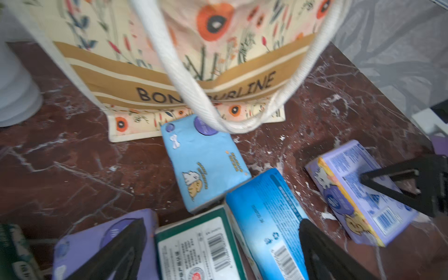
Scanning the picture right to left like Arabic text, which would you reach first, the deep blue soft pack at [264, 218] or the lilac soft pack at [92, 239]? Answer in JSON.

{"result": "the deep blue soft pack"}

Is the lilac soft pack at [92, 239] farther from the left or right edge of the photo? Answer in JSON.

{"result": "right"}

